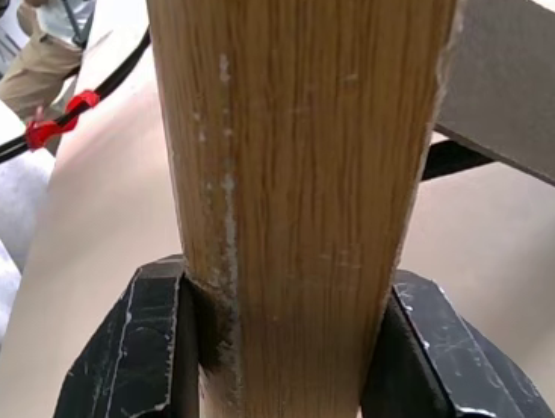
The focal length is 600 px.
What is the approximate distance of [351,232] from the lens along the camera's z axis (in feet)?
0.223

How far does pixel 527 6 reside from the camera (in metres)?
0.160

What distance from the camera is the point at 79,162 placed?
401mm

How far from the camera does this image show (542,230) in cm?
16.5

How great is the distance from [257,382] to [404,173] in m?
0.039

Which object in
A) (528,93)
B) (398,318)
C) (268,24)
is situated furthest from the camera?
(528,93)

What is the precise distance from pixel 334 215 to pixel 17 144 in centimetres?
36.5

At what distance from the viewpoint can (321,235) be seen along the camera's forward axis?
0.068 metres

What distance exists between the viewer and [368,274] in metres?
0.072

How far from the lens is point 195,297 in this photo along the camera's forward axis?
0.082 m

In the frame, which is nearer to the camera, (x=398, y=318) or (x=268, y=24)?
(x=268, y=24)

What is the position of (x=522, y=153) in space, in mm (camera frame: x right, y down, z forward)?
(54, -12, 137)

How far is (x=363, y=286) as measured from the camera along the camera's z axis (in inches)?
2.88

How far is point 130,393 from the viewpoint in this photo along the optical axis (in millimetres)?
61

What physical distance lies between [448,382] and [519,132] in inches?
3.49

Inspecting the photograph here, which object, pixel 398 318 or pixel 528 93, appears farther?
pixel 528 93

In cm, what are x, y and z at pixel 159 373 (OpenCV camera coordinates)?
(-1.3, 1.8, 6.3)

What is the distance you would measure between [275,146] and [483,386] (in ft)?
0.113

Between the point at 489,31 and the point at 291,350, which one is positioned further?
the point at 489,31

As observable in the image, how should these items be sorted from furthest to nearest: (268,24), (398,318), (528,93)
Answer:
(528,93), (398,318), (268,24)

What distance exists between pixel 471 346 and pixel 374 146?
2.8cm

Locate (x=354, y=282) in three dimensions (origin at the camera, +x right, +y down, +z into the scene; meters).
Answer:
(0.009, 0.009, 0.073)

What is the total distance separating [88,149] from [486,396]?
1.245 feet
